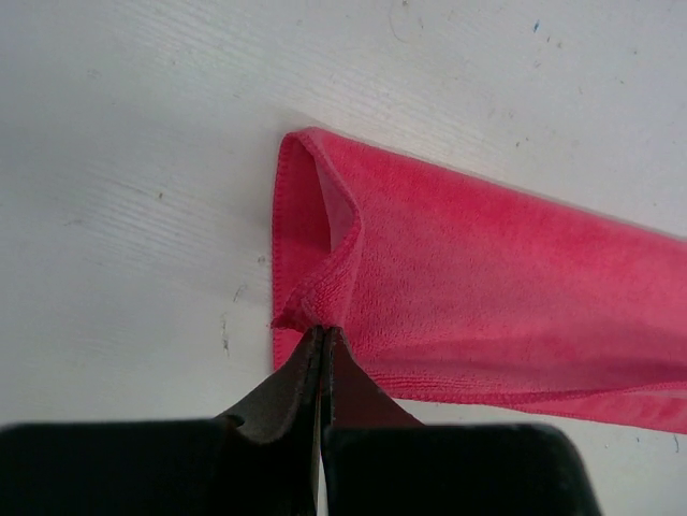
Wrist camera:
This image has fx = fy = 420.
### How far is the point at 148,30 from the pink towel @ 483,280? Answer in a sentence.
The estimated distance from the pink towel @ 483,280 to the point at 148,30 is 22.3 cm.

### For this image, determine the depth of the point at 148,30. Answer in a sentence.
The depth of the point at 148,30 is 19.1 cm.

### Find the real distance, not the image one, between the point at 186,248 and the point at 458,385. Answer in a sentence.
Measured in 3D, the distance from the point at 186,248 to the point at 458,385 is 19.3 cm.

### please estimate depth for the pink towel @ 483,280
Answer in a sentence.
The distance from the camera to the pink towel @ 483,280 is 26.0 cm.

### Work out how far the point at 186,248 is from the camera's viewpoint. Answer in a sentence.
In this image, the depth of the point at 186,248 is roughly 22.3 cm.

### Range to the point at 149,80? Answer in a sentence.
From the look of it, the point at 149,80 is 19.7 cm from the camera.

